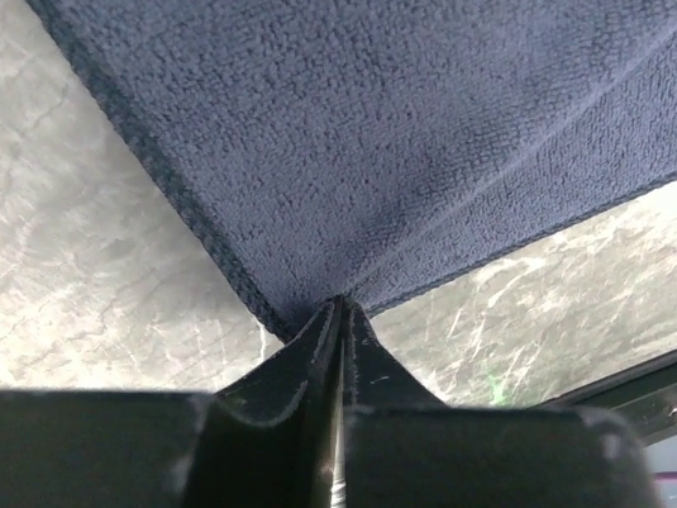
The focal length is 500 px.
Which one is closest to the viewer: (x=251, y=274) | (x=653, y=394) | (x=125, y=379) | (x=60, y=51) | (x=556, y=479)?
(x=556, y=479)

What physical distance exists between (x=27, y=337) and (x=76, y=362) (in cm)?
1.6

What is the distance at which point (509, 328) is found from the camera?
18.5 centimetres

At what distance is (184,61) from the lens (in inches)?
3.63

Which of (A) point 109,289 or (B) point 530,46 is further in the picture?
(A) point 109,289

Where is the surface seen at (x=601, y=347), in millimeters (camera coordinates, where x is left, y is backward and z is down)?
(-117, -214, 42)

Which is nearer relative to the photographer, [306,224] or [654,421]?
[306,224]

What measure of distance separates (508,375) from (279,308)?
0.401 ft

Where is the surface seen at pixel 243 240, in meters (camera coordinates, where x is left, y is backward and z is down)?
(0.023, -0.123, -0.003)

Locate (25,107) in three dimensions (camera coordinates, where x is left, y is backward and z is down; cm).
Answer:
(5.7, -9.2, -2.7)

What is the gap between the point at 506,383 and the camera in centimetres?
21.8

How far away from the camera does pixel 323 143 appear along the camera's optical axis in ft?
0.36

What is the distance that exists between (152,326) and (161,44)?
0.264 feet

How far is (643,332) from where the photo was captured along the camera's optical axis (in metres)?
0.21

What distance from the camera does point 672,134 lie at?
0.13 meters

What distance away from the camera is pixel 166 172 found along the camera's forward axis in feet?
0.35

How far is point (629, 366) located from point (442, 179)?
7.16 inches

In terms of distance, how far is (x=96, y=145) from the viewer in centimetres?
10.0

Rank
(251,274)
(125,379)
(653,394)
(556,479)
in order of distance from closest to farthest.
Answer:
(556,479)
(251,274)
(125,379)
(653,394)

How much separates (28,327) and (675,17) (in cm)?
17.3

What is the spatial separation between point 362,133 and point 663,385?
0.754ft

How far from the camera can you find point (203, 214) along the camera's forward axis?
116 mm

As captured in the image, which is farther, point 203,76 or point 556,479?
point 203,76
